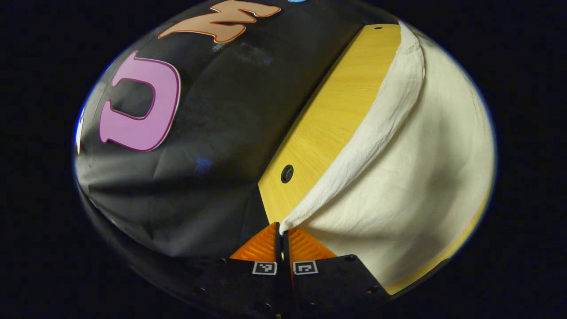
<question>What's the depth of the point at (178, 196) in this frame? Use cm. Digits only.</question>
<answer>34.1</answer>
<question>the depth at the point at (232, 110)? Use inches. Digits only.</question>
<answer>12.7</answer>
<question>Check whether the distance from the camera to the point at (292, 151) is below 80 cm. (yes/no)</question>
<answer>yes</answer>
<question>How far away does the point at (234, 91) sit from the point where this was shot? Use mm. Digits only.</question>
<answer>294</answer>
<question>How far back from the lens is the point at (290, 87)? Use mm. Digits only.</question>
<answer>353</answer>
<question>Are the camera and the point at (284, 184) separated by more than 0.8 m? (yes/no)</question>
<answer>no</answer>
